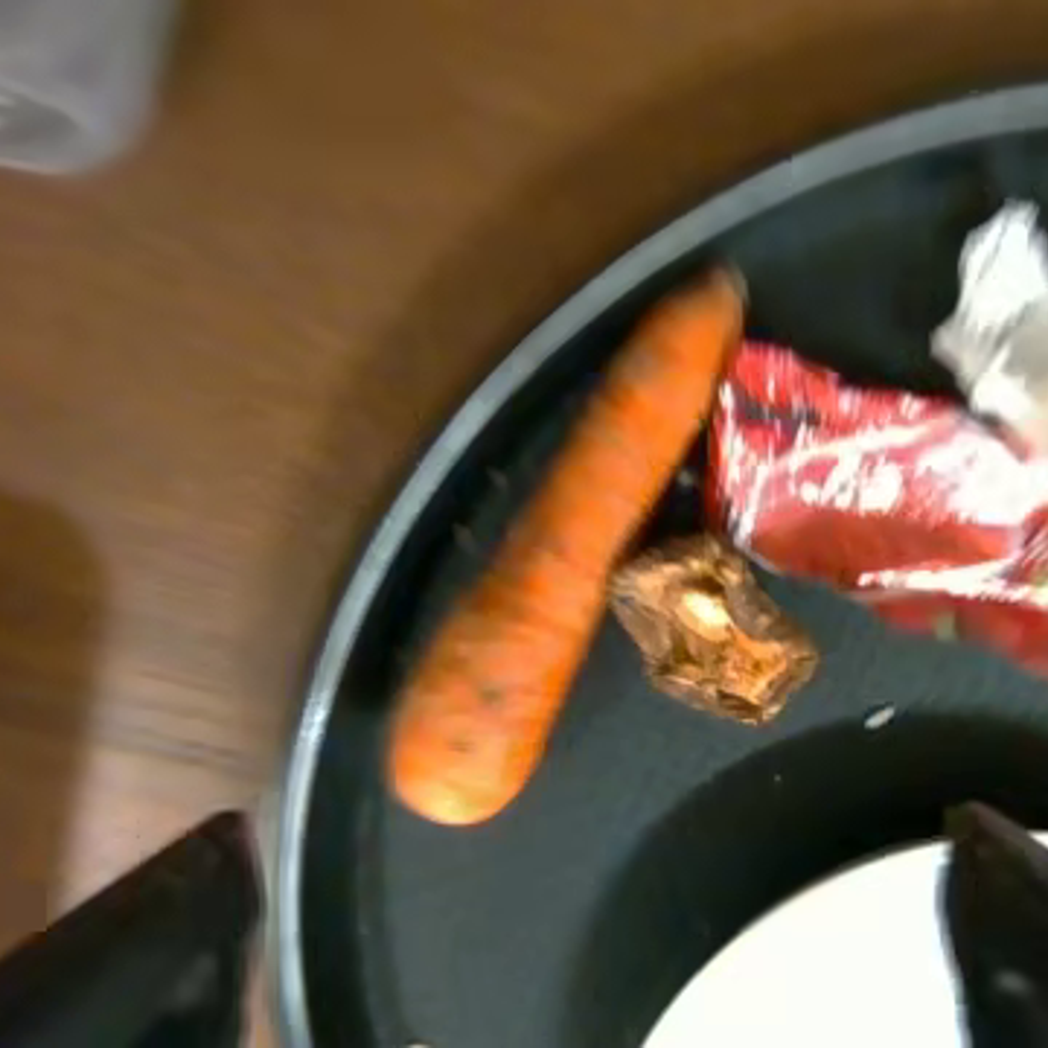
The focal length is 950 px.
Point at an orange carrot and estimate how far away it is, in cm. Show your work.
Location: (493, 679)
Endpoints: (427, 815), (681, 291)
Apparent size = √((681 − 427)² + (815 − 291)²) = 582 px
Real size ≈ 11.7 cm
Distance from the camera = focal length × real size ÷ apparent size = 950 × 11.7 ÷ 582 = 19.1 cm
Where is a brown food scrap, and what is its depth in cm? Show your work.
Location: (732, 656)
Endpoints: (644, 556), (775, 713)
Apparent size = √((775 − 644)² + (713 − 556)²) = 204 px
Real size ≈ 4.3 cm
Distance from the camera = focal length × real size ÷ apparent size = 950 × 4.3 ÷ 204 = 20.0 cm
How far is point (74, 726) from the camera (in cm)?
22.6
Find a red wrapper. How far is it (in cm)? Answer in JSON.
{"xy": [874, 493], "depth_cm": 19.7}
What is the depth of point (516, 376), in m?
0.19
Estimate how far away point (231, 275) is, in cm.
21.2
